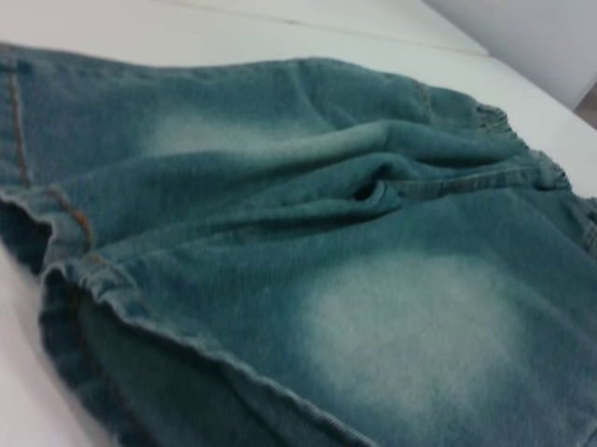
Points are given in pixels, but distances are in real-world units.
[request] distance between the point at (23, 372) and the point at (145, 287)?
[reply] 0.051 metres
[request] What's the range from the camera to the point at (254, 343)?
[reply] 0.239 metres
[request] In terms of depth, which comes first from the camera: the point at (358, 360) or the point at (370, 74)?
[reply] the point at (358, 360)
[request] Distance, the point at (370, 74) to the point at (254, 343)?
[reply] 0.320 metres
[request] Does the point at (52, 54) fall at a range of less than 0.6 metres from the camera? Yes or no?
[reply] yes
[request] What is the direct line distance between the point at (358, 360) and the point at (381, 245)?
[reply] 0.084 metres
